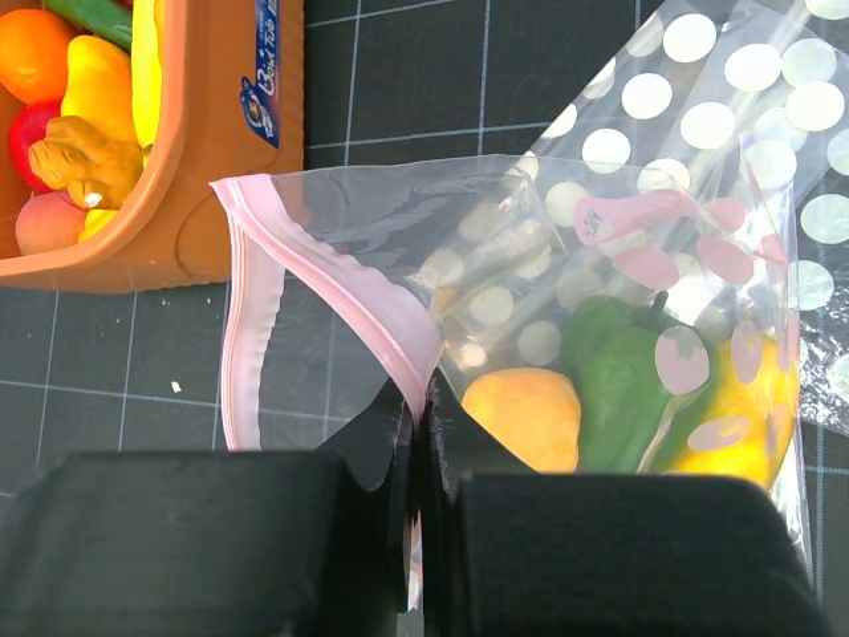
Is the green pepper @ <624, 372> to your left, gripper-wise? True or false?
false
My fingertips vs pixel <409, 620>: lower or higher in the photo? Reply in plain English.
The fingertips are higher in the photo.
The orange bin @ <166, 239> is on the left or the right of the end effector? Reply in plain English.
Hmm, left.
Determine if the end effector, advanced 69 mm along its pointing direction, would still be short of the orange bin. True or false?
true
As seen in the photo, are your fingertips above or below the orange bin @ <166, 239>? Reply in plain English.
The fingertips appear below the orange bin @ <166, 239> in the photo.
